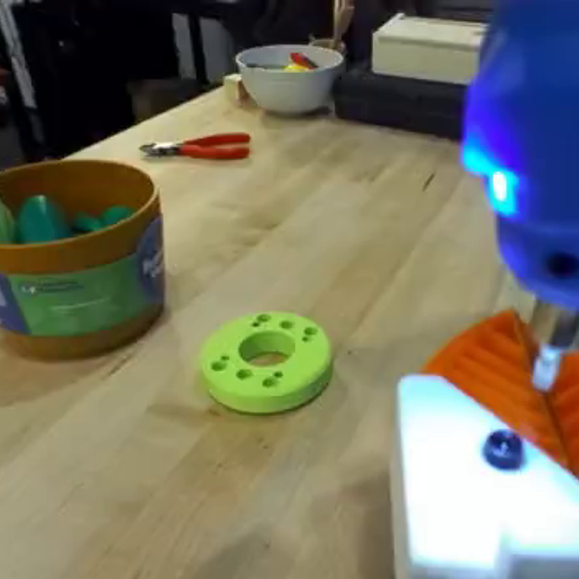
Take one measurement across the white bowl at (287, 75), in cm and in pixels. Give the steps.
True size ≈ 12.7 cm
Opposite edges: (241, 80), (334, 80)
Size in the image = 334 − 241 = 93 px
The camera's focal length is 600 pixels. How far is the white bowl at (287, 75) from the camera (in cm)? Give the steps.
Distance from the camera = focal length × true size / size in the image = 600 × 12.7 / 93 = 81.9 cm
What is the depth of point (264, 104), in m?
0.848
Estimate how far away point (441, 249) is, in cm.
56.3
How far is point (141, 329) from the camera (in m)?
0.445
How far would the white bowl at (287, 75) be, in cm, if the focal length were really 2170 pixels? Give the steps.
Distance from the camera = focal length × true size / size in the image = 2170 × 12.7 / 93 = 296.3 cm
